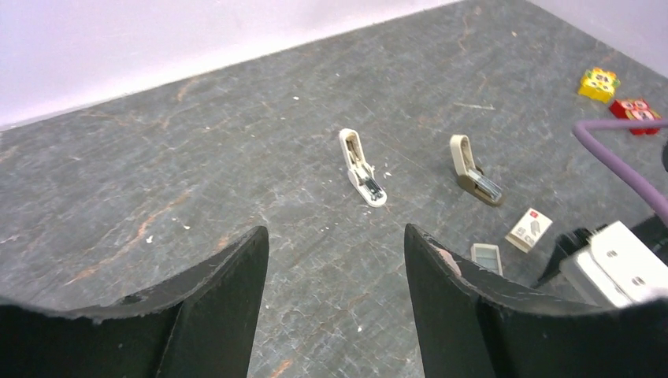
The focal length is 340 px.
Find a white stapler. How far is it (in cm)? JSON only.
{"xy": [362, 166], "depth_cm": 47.3}
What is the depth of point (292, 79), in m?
0.627
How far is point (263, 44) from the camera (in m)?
0.681
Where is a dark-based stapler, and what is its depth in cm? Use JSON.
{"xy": [476, 170], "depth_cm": 46.8}
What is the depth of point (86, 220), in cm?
45.4
